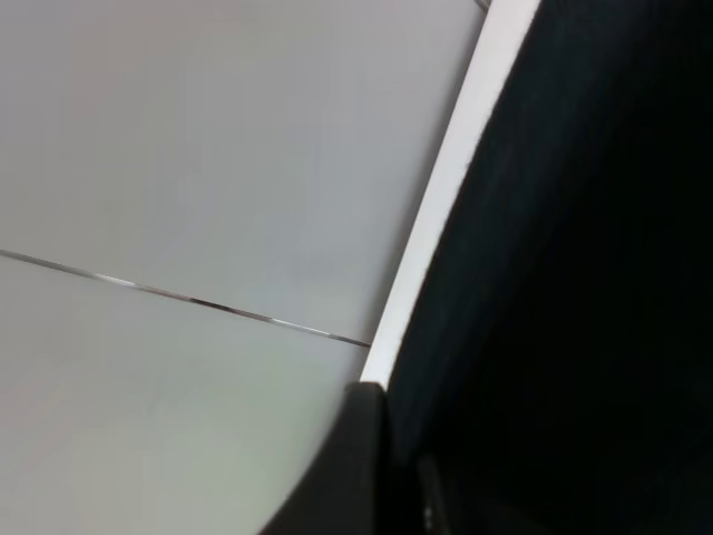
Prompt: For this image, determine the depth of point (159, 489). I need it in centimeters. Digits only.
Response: 66.3

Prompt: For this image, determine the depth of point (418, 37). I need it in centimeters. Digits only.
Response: 74.5

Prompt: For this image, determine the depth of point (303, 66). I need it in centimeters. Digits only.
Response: 65.8

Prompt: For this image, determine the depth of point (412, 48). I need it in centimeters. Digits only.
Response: 74.4

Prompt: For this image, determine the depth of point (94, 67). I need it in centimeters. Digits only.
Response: 53.3

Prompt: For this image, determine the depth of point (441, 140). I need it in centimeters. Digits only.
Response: 77.9

